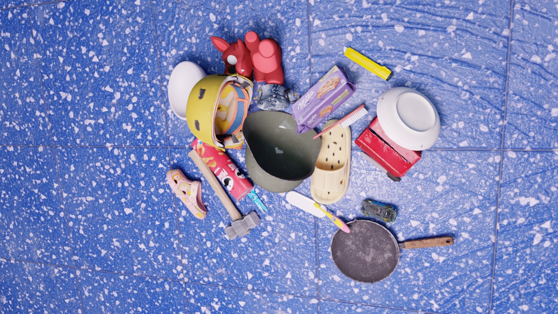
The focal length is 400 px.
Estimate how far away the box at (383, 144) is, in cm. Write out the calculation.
Edge pixels: (365, 128), (411, 166)
True size across the line of sight ~ 16.0 cm
Apparent size = sqrt((411 - 365)**2 + (166 - 128)**2) = 60 px
Depth = focal length * true size / apparent size = 400 * 16.0 / 60 = 106.7 cm
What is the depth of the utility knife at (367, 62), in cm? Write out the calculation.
Edge pixels: (343, 49), (391, 77)
True size across the line of sight ~ 14.9 cm
Apparent size = sqrt((391 - 343)**2 + (77 - 49)**2) = 56 px
Depth = focal length * true size / apparent size = 400 * 14.9 / 56 = 106.4 cm
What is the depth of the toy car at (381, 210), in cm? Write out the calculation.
Edge pixels: (361, 204), (396, 216)
True size across the line of sight ~ 10.7 cm
Apparent size = sqrt((396 - 361)**2 + (216 - 204)**2) = 37 px
Depth = focal length * true size / apparent size = 400 * 10.7 / 37 = 115.7 cm
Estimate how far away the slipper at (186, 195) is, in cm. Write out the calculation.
Edge pixels: (167, 171), (206, 216)
True size across the line of sight ~ 19.5 cm
Apparent size = sqrt((206 - 167)**2 + (216 - 171)**2) = 60 px
Depth = focal length * true size / apparent size = 400 * 19.5 / 60 = 130.0 cm
